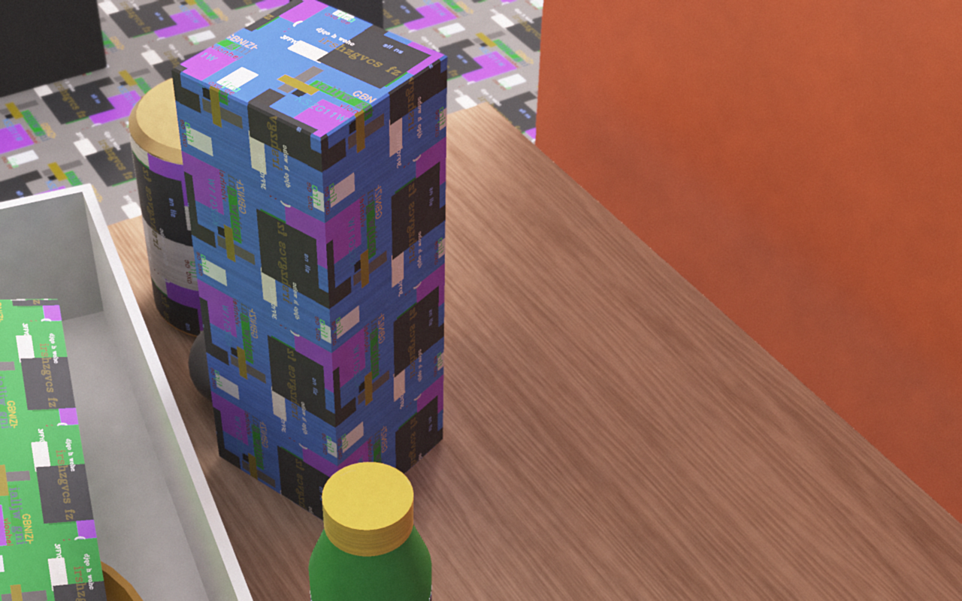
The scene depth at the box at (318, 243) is 21.6 inches.
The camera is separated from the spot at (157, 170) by 26.5 inches.
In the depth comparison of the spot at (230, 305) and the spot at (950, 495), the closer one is the spot at (230, 305).
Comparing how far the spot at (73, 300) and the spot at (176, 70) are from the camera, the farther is the spot at (73, 300).
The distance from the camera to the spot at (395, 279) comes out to 23.5 inches.
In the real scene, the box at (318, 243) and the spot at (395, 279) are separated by 2.2 inches, point to point.
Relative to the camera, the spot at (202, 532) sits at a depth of 22.7 inches.
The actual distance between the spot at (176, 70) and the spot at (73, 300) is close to 8.7 inches.
